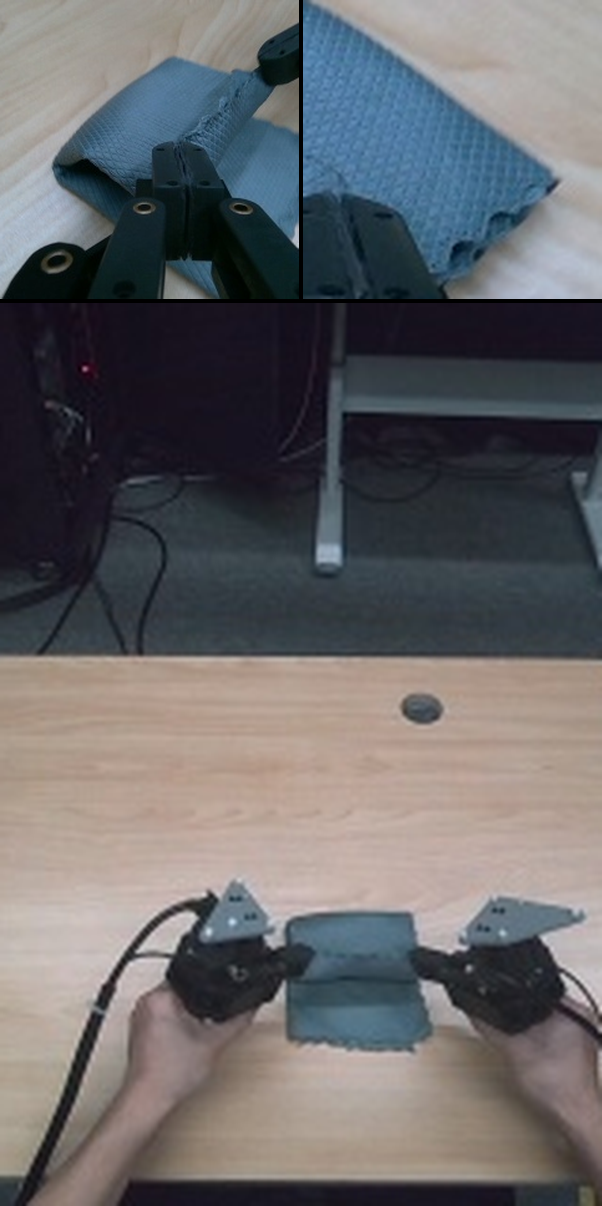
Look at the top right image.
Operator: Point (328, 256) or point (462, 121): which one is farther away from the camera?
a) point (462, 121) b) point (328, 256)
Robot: a
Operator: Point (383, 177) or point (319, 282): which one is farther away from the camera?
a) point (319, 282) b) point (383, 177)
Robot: b
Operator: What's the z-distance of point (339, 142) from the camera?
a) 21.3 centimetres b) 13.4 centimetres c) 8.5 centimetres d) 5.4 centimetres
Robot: b
